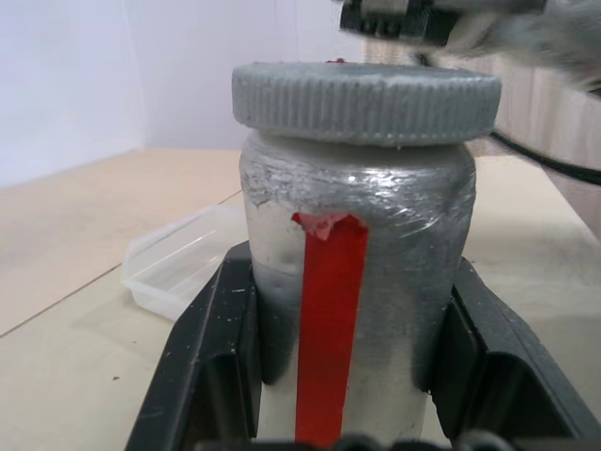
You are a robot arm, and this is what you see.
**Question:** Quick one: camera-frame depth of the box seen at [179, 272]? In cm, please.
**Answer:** 28.3 cm

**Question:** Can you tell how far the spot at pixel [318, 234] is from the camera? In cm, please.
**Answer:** 5.9 cm

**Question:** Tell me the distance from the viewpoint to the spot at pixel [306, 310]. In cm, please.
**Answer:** 6.2 cm

